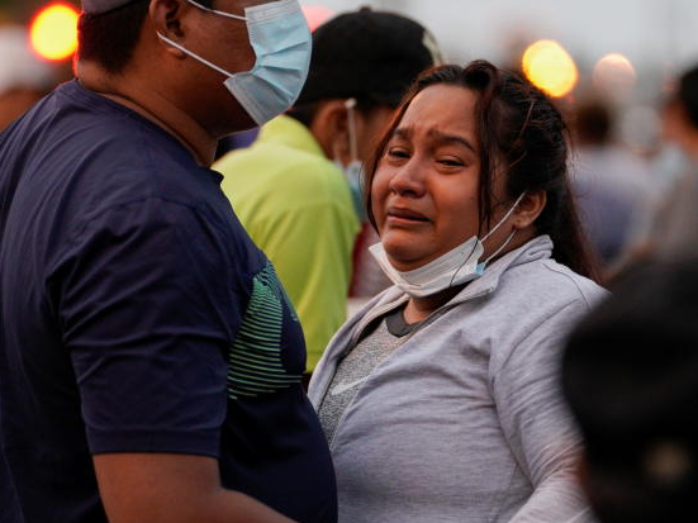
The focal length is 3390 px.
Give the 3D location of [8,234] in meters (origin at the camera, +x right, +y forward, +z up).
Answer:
(-0.53, 5.27, 0.04)

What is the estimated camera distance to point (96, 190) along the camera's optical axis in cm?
500

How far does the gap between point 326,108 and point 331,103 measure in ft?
0.10

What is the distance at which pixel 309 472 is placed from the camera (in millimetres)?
5501

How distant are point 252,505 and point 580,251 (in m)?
1.88

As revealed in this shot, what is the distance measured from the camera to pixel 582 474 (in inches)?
133

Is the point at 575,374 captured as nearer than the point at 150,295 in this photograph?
Yes

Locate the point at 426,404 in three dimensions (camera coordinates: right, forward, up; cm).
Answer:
(14, 596, -25)

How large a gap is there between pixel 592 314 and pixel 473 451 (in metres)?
2.57

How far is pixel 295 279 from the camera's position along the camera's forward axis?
826 centimetres

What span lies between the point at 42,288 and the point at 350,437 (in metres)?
1.27

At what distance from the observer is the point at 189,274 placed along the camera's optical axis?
4840 mm

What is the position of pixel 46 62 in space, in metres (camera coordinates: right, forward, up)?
(-1.92, 21.50, 1.26)

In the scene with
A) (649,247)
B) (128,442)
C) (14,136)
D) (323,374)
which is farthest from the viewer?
(649,247)

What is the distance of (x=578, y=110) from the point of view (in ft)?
74.8

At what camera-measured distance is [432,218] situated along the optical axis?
6.25 m

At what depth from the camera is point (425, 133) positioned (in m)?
6.35

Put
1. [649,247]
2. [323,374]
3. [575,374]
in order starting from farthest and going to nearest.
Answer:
1. [649,247]
2. [323,374]
3. [575,374]

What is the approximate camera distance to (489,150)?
630 centimetres

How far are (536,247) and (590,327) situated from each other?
3068 mm

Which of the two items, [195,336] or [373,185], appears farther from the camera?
[373,185]

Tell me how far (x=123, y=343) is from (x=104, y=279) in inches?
4.7

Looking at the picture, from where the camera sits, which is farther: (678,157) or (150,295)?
(678,157)
